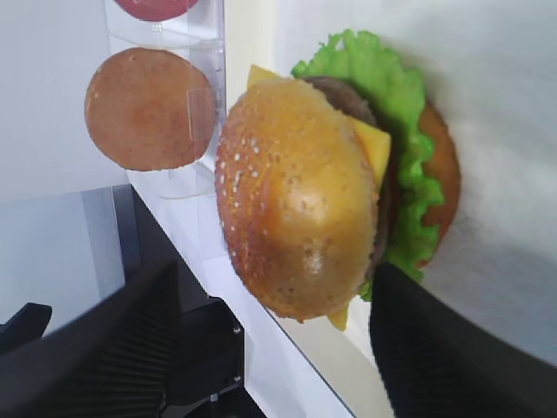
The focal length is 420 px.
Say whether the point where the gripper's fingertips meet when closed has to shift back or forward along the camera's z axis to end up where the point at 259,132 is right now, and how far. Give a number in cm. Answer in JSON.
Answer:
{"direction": "forward", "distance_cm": 2.6}

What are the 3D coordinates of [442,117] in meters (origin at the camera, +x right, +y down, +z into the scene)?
(0.061, -0.030, 0.162)

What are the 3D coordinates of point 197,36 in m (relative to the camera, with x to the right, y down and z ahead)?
(-0.069, -0.133, 0.355)

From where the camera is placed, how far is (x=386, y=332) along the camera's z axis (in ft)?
0.351

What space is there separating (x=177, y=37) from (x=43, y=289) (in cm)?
115.3

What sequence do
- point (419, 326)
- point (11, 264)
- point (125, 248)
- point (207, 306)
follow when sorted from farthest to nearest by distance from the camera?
point (11, 264) → point (125, 248) → point (207, 306) → point (419, 326)

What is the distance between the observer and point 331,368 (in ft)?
0.765

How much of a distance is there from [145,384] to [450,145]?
0.127m

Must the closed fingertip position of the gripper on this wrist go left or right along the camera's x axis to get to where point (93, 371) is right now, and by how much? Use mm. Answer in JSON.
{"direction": "left", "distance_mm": 29}

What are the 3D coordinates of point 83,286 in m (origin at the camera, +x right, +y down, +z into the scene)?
(-0.618, 0.281, 1.337)

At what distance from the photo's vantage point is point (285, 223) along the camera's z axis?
0.142m

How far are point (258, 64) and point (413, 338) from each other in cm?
21.3

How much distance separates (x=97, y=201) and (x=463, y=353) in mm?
1016

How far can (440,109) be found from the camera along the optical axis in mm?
162

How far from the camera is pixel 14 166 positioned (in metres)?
0.700

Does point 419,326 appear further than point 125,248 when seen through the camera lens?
No

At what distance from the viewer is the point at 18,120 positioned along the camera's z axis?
2.230ft

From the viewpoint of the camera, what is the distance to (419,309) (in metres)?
0.091

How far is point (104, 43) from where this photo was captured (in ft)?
2.294

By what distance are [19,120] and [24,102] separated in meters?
0.031

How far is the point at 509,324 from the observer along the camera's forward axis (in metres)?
0.154

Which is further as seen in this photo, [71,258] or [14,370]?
[71,258]

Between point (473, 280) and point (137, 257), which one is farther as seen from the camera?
point (137, 257)

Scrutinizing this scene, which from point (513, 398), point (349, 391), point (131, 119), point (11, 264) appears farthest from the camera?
point (11, 264)

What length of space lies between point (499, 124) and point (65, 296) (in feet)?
4.690

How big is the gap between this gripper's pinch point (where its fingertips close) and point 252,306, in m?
0.275

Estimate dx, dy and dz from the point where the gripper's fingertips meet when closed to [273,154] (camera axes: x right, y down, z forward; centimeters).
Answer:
(-0.2, -3.9, 2.1)
